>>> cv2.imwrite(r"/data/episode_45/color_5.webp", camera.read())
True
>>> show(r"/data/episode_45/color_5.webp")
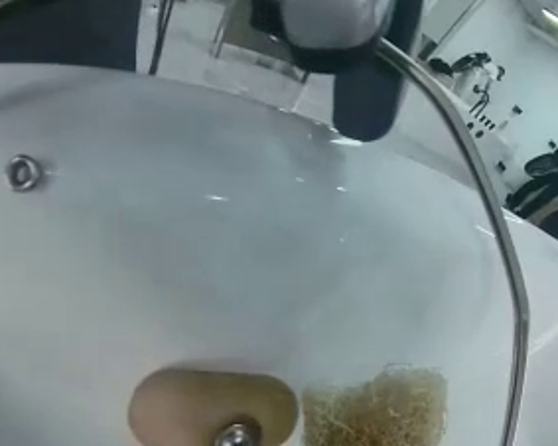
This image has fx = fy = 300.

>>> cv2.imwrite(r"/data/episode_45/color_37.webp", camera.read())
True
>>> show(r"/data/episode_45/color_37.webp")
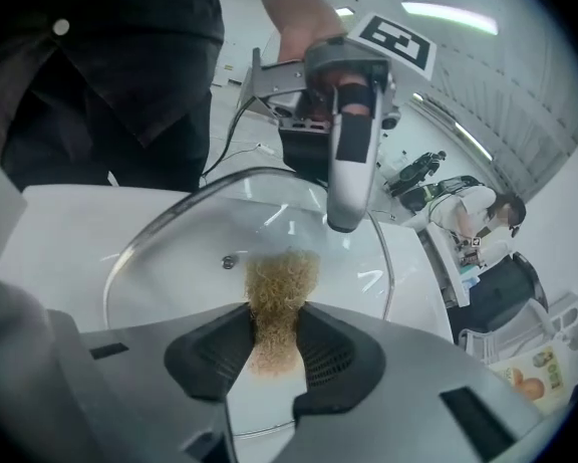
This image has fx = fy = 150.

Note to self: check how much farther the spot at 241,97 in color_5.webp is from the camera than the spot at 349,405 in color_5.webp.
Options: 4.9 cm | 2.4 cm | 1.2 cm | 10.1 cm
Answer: 4.9 cm
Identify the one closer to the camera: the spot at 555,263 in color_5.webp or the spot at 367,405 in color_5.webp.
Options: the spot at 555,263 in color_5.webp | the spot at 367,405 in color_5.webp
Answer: the spot at 367,405 in color_5.webp
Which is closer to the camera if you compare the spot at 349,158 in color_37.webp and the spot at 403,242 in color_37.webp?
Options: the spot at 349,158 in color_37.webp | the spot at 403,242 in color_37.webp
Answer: the spot at 349,158 in color_37.webp
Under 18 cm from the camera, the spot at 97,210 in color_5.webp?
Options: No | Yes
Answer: Yes
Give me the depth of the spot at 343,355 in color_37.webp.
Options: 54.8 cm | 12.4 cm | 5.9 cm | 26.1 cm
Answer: 5.9 cm
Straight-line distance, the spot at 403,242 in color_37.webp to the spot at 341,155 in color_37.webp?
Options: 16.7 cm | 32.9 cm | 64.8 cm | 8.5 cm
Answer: 32.9 cm
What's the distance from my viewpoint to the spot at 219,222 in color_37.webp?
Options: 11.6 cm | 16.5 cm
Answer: 11.6 cm
